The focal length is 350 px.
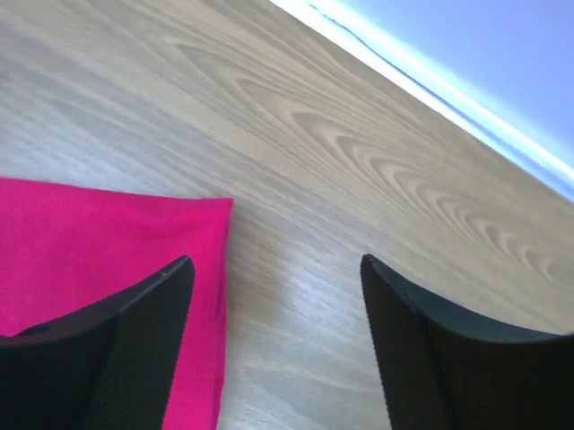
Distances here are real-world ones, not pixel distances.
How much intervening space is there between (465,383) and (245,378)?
0.644 ft

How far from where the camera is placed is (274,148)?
0.24 meters

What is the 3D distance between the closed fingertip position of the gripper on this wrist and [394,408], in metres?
0.07

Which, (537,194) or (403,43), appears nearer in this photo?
(403,43)

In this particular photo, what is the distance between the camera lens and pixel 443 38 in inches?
9.71

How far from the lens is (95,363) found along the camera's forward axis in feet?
0.25

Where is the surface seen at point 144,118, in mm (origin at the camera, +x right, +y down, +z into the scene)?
(-95, -64, 229)

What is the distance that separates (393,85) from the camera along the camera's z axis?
266 millimetres

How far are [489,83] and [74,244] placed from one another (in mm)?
306

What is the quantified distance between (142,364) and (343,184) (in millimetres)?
186

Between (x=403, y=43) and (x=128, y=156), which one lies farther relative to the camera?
(x=403, y=43)

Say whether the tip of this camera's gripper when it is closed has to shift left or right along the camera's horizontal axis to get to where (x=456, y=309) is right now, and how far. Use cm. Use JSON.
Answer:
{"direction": "right", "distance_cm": 4.8}

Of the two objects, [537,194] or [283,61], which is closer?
[283,61]

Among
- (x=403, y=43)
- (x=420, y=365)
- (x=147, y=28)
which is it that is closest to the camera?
(x=420, y=365)

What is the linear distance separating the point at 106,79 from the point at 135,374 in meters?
0.20

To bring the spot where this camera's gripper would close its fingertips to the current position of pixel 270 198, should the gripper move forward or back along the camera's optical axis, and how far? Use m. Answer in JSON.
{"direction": "forward", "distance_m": 0.093}

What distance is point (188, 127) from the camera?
234 mm

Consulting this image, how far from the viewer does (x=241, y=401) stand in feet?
0.76

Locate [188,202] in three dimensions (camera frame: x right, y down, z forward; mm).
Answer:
(-65, -9, 227)

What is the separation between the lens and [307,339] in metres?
0.24

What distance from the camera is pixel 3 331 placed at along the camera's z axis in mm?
197

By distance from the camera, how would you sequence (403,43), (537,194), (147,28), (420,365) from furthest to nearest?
(537,194)
(403,43)
(147,28)
(420,365)

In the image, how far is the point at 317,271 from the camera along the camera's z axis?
0.25m

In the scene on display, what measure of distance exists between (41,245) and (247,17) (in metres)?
0.20

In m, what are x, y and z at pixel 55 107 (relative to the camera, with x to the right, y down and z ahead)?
(-0.147, -0.069, 0.219)

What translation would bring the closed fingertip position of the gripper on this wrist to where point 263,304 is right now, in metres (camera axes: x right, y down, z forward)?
(-0.012, 0.039, 0.088)

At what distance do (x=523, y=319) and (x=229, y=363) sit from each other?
23.1 centimetres
